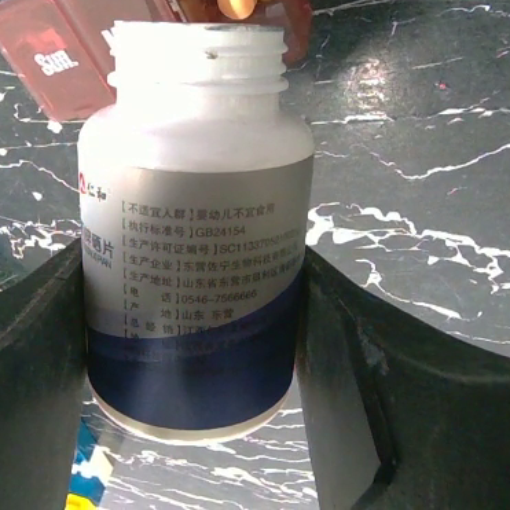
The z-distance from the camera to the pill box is 13.6 centimeters.
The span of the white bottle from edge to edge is 4.6 centimeters.
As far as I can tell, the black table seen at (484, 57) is 14.2 centimeters from the camera.
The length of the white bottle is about 8.1 centimeters.
